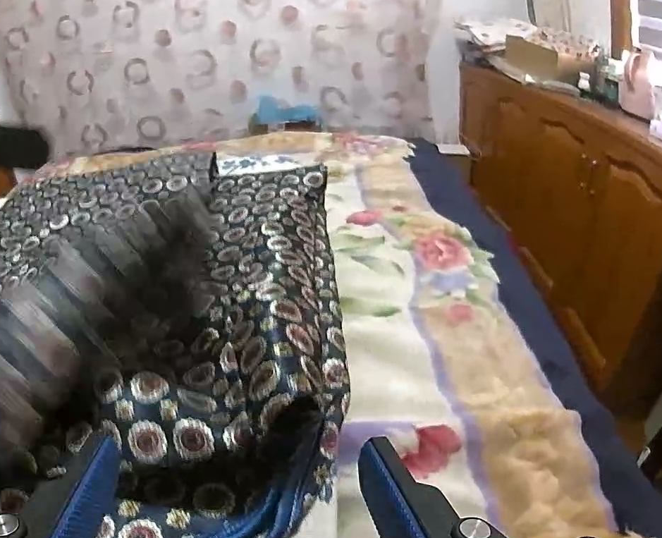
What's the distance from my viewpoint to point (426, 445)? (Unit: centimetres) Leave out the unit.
45.4
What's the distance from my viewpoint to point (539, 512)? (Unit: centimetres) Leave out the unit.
37.8
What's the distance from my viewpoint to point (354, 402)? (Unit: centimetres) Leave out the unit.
51.2
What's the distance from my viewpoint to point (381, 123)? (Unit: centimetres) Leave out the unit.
213.6
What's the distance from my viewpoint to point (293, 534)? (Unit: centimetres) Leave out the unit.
13.1
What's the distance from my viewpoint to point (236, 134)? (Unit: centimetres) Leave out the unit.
213.2
